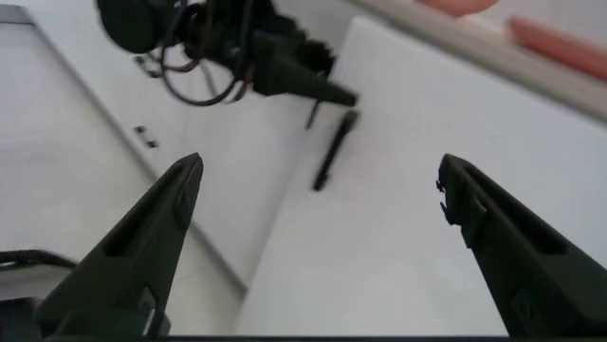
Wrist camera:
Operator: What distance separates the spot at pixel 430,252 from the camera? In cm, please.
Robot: 37.7 centimeters
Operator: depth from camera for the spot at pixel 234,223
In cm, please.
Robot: 74.8 centimeters
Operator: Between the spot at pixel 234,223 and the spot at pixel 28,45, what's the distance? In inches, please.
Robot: 61.5 inches
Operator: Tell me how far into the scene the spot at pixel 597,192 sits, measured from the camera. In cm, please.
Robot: 25.3 centimeters
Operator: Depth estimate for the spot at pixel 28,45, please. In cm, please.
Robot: 149.2 centimeters
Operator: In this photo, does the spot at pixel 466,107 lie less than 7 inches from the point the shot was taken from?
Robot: no
